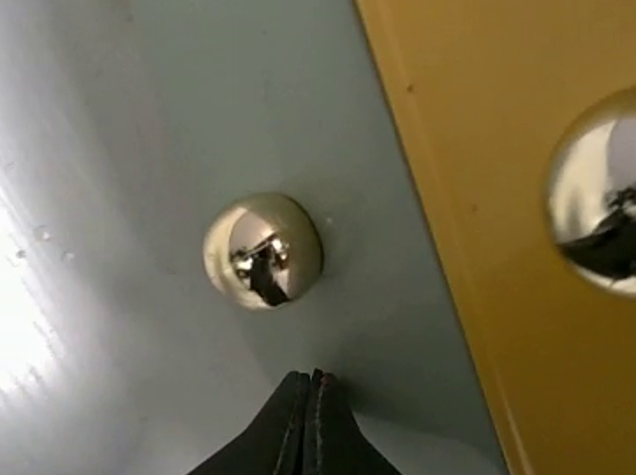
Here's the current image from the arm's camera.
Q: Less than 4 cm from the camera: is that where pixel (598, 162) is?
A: Nope.
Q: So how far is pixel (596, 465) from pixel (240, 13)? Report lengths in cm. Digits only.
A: 9.1
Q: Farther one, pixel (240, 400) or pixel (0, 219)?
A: pixel (240, 400)
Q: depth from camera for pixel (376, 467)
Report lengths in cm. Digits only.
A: 9.1
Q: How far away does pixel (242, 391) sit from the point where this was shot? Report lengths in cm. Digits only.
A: 19.3
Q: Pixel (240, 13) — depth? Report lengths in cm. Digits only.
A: 12.0
